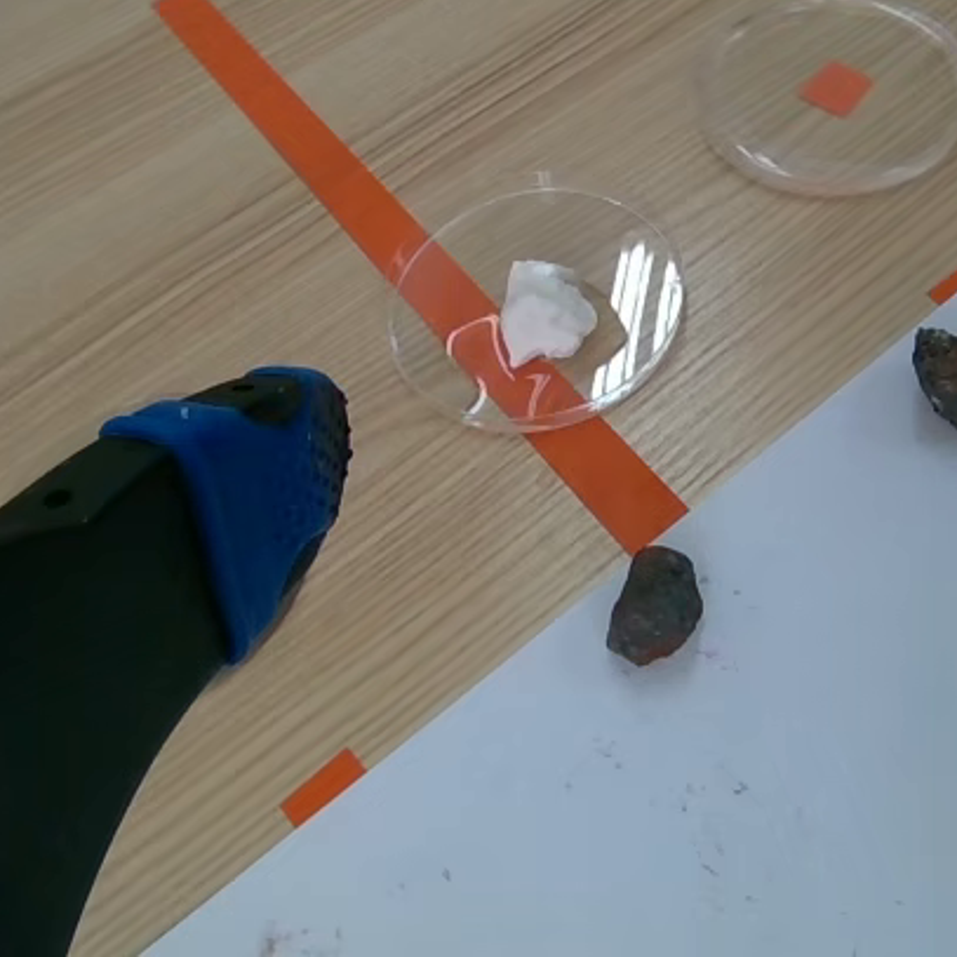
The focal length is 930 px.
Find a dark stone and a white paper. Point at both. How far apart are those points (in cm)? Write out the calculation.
Dark stone: pixel (661, 605), depth ≈ 21.0 cm
White paper: pixel (911, 746), depth ≈ 20.7 cm
Gap across the image ≈ 6.4 cm
Depth gap = 21.0 - 20.7 = 0.3 cm
Straight-line distance = √(gap across the image² + depth gap²) = √(6.4² + 0.3²) = 6.4 cm
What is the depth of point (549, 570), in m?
0.24
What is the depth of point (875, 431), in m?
0.25
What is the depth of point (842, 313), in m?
0.27
